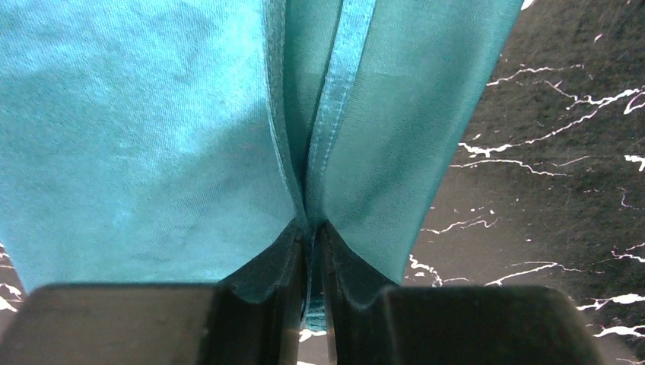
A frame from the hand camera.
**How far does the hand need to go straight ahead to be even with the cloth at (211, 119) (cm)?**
0.9 cm

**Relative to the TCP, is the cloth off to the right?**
No

